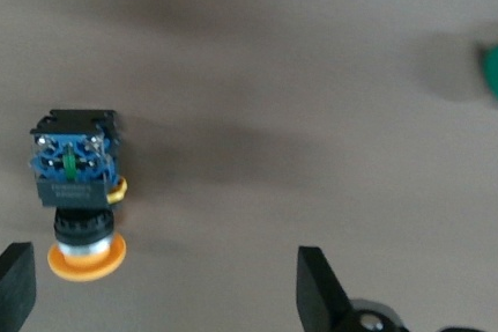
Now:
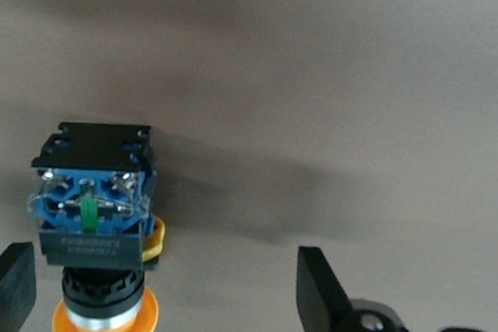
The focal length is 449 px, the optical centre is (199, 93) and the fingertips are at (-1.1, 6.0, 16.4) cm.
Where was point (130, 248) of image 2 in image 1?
[98, 191]
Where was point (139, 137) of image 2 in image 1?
[104, 116]
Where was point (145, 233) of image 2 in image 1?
[109, 181]
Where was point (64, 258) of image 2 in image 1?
[53, 201]
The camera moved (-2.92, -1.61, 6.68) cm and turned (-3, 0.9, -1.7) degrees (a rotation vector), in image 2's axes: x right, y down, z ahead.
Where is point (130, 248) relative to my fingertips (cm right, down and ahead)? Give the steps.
Same point in image 1: (98, 191)
Lens distortion: small
Without the rotation = (98, 191) rotated by (3, -0.9, 1.7) degrees = (89, 164)
Disparity in y = 164 - 248 = -84 px
Pixels from centre = 164 - 93 = 71 px
Depth = (focal length · move down - pixels from centre · move ahead) / disparity = (449 · (-1.61) - 71 · 6.68) / (-84) = (-722.89 - 474.28) / (-84) = -1197.17 / (-84) = 14.3 cm
Right of the camera = (x - centre x) · depth / focal length = (130 - 199) · 14.3 / 449 = -2.2 cm
Down from the camera = (y - centre y) · depth / focal length = (248 - 93) · 14.3 / 449 = 4.9 cm
Offset = (right, down, depth) - fingertips = (-2.2, 4.9, 14.3) - (-1.1, 6.0, 16.4) = (-1.1, -1.1, -2.1) cm
Between the fingers? maybe
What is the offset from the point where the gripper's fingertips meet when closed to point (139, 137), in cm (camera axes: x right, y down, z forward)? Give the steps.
Same point in image 1: (104, 116)
Lens distortion: small
Without the rotation = (104, 116) rotated by (3, -0.9, 1.7) degrees = (96, 90)
Disparity in y = 90 - 137 = -47 px
Pixels from centre = 90 - 93 = -3 px
Depth = (focal length · move down - pixels from centre · move ahead) / disparity = (449 · (-1.61) - (-3) · 6.68) / (-47) = (-722.89 - (-20.04)) / (-47) = -702.85 / (-47) = 15.0 cm
Right of the camera = (x - centre x) · depth / focal length = (139 - 199) · 15.0 / 449 = -2.0 cm
Down from the camera = (y - centre y) · depth / focal length = (137 - 93) · 15.0 / 449 = 1.5 cm
Offset = (right, down, depth) - fingertips = (-2.0, 1.5, 15.0) - (-1.1, 6.0, 16.4) = (-0.9, -4.5, -1.4) cm
Between the fingers? no
